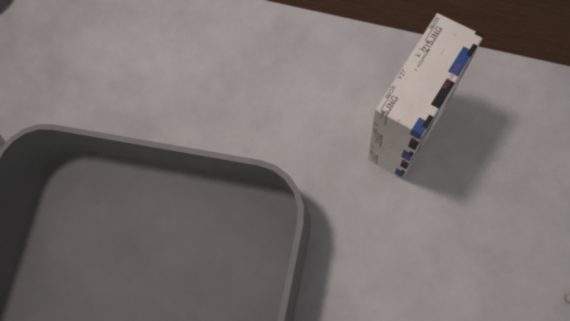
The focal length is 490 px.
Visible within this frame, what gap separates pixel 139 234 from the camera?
510mm

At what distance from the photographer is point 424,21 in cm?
122.6

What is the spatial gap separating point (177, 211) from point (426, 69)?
0.288m

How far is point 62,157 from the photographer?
21.40 inches

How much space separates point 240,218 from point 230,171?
0.051m

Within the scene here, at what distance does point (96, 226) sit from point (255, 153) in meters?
0.185

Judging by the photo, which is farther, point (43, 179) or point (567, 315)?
point (43, 179)

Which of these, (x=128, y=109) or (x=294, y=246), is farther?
(x=128, y=109)

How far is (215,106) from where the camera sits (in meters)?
0.539

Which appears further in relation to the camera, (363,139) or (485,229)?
(363,139)

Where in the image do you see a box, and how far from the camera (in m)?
(420, 93), 0.359 m

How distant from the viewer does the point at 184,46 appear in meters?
0.563

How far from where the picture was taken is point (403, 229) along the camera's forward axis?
1.577 ft

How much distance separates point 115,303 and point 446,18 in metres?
0.406

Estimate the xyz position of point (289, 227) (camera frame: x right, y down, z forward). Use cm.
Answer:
(0.4, 6.7, 49.2)

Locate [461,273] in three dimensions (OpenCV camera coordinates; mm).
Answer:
(167, 107, 464)

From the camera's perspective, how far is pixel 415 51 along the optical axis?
1.208ft

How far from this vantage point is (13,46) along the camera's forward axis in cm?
59.3
